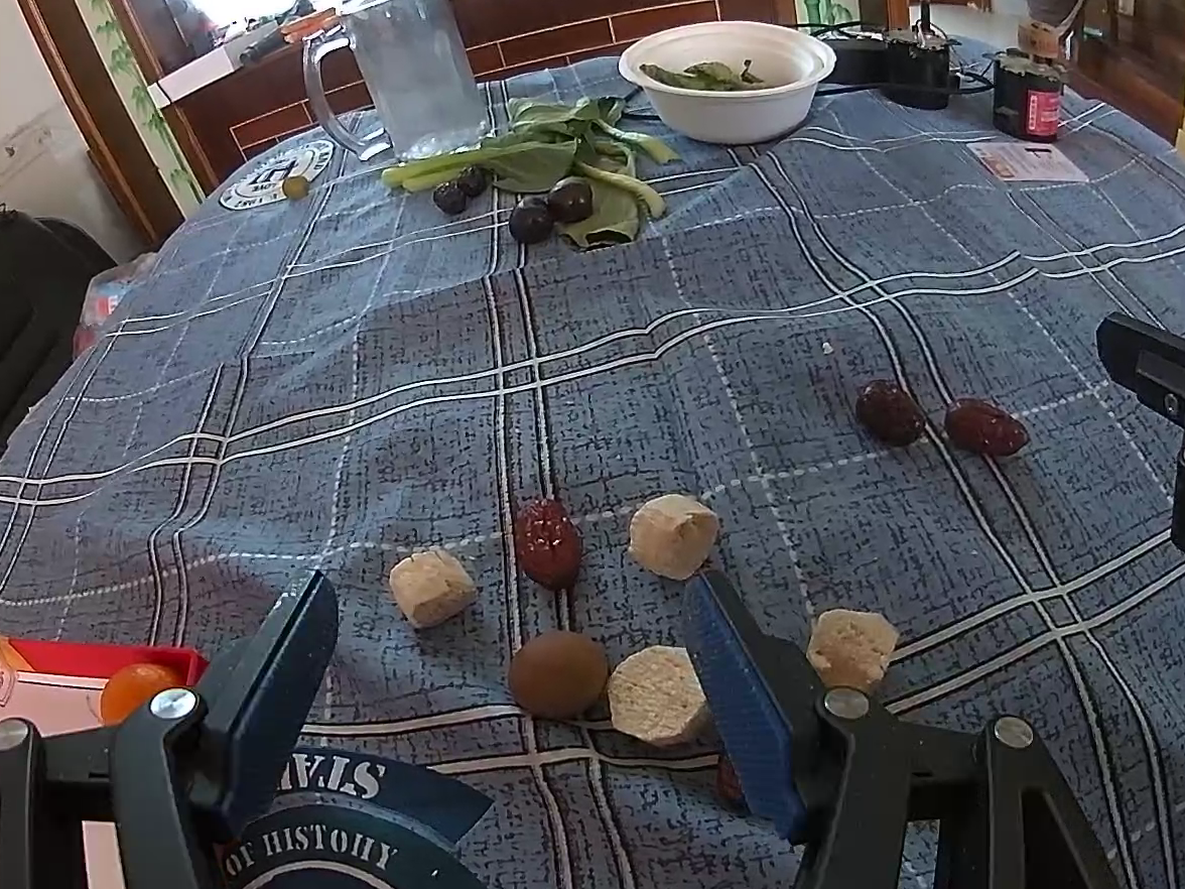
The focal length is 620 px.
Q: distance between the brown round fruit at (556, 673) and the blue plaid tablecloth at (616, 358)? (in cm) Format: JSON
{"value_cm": 14}

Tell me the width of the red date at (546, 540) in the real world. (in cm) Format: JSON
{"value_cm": 2}

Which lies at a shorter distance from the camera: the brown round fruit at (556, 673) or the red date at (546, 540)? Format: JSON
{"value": "brown round fruit"}

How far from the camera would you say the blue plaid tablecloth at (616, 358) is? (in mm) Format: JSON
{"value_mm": 247}

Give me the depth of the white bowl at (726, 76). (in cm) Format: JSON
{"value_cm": 35}

